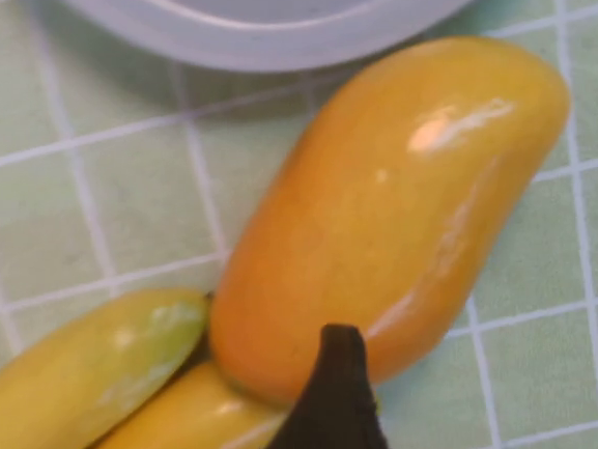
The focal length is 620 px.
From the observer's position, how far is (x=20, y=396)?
7.80 inches

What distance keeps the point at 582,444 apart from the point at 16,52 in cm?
26.0

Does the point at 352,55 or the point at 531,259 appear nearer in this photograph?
the point at 352,55

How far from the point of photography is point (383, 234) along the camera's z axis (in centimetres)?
17.3

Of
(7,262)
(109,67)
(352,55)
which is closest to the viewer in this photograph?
(352,55)

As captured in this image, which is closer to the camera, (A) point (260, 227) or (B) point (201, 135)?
(A) point (260, 227)

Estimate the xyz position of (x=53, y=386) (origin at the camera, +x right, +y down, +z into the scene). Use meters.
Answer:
(-0.078, 0.052, 0.198)

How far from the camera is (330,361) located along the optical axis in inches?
3.71

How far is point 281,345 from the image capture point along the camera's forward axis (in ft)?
0.598

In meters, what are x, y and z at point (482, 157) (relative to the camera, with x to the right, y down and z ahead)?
(0.049, -0.018, 0.171)

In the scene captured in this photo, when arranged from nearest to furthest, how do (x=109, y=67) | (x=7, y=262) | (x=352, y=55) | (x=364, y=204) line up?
(x=364, y=204) → (x=352, y=55) → (x=109, y=67) → (x=7, y=262)

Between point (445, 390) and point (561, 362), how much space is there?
4.5 centimetres

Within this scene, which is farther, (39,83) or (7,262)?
(7,262)

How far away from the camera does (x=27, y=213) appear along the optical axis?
0.239 m

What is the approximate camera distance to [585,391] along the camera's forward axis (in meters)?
0.245

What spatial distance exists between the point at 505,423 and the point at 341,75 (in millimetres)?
151

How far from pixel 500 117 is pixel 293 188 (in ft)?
0.195

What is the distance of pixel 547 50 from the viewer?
8.45 inches

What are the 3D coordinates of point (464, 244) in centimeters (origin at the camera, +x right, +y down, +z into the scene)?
(4.7, 0.6, 17.8)

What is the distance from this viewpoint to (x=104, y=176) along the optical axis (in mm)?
232

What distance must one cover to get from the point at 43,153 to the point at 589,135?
19.5 centimetres

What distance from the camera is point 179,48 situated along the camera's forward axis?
7.86 inches

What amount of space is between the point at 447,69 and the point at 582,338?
12.8 centimetres
